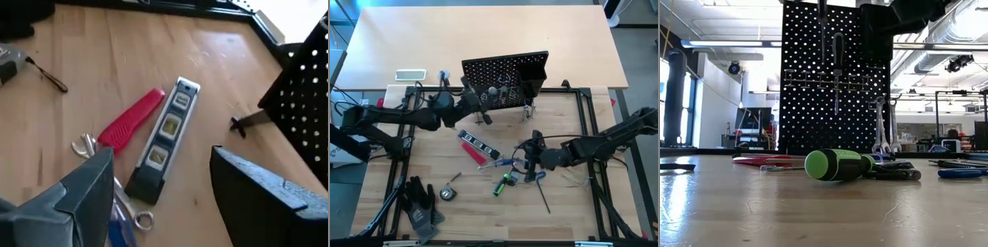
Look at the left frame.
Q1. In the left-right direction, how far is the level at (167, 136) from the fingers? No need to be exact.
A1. Right: 1 inch

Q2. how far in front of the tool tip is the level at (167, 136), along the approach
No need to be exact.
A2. About 9 inches

